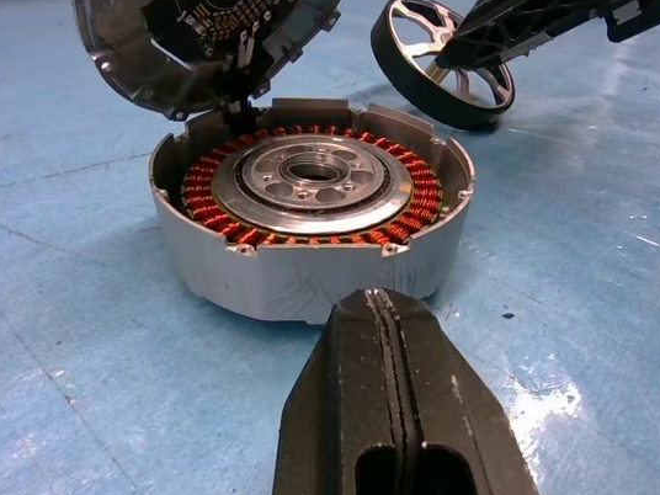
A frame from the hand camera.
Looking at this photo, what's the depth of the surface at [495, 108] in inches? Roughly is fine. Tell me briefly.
10 in, roughly.
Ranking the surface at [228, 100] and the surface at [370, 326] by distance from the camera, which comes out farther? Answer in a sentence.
The more distant is the surface at [228, 100].
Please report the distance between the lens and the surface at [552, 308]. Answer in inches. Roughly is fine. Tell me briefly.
6 in, roughly.
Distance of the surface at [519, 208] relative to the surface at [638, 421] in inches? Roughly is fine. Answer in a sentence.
My estimate is 4 in.
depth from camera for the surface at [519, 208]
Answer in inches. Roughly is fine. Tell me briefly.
Somewhere near 8 in.
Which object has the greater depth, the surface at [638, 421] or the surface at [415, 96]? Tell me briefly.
The surface at [415, 96], I'd say.
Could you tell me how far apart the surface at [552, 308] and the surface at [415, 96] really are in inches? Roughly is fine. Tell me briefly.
Around 5 in, point to point.
